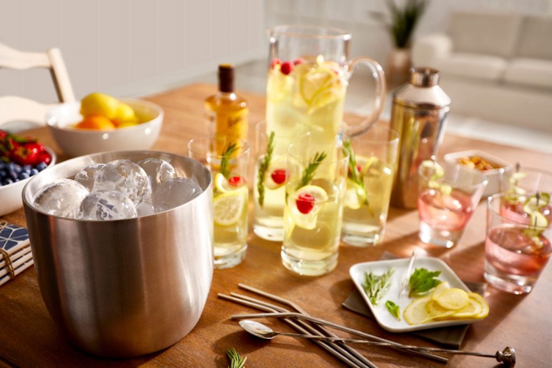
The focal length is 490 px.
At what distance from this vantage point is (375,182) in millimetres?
880

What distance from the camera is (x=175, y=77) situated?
190 inches

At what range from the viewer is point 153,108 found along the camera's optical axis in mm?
1254

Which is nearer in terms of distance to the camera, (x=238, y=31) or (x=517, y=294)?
(x=517, y=294)

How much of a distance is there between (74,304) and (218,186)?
0.30 m

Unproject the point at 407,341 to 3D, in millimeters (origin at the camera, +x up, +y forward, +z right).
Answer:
(-213, 655, 177)

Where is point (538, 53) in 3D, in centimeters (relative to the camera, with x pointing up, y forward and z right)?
(123, 458, 248)

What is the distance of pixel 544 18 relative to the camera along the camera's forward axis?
4.53m

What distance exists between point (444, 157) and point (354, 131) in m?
0.24

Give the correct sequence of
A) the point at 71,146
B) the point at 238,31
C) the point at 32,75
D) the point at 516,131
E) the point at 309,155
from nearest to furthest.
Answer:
the point at 309,155, the point at 71,146, the point at 32,75, the point at 516,131, the point at 238,31

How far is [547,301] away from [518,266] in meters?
0.07

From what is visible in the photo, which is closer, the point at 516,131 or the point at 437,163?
the point at 437,163

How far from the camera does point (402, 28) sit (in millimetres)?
5406

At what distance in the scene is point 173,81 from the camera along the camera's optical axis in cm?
483

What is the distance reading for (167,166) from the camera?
659 millimetres

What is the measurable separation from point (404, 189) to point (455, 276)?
0.89ft

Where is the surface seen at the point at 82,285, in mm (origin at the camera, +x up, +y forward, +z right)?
(-112, 538, -214)

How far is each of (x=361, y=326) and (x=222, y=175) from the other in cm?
32

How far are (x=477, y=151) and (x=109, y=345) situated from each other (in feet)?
2.92

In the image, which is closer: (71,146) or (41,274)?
(41,274)

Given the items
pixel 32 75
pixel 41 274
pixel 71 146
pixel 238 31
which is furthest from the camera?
pixel 238 31

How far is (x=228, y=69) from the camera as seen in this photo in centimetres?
98

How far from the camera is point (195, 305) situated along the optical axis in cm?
62
